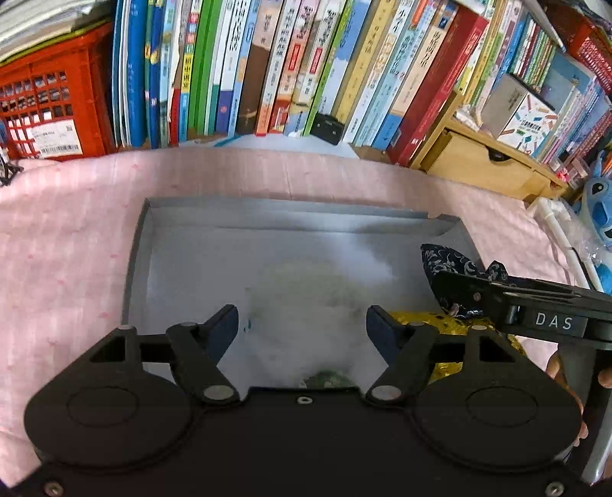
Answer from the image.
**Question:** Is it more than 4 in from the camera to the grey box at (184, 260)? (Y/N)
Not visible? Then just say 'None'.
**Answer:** Y

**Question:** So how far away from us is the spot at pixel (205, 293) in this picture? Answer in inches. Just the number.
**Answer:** 7.4

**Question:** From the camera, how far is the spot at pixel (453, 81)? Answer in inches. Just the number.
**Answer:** 9.9

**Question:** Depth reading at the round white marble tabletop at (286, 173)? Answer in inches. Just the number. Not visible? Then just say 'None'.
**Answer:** None

